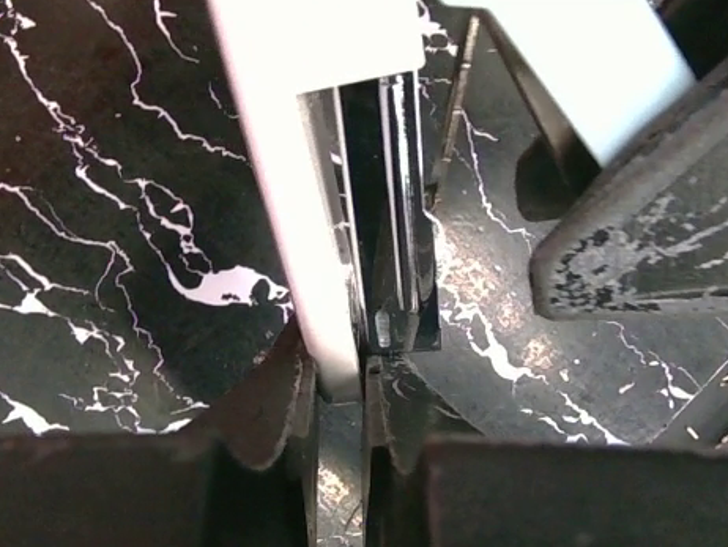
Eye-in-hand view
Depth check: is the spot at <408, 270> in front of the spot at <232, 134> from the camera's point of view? yes
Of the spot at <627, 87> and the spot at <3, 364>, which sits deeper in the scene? the spot at <3, 364>
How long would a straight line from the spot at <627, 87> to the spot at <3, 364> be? about 22 cm
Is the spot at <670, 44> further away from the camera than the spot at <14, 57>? no
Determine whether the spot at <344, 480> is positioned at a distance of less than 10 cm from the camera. no
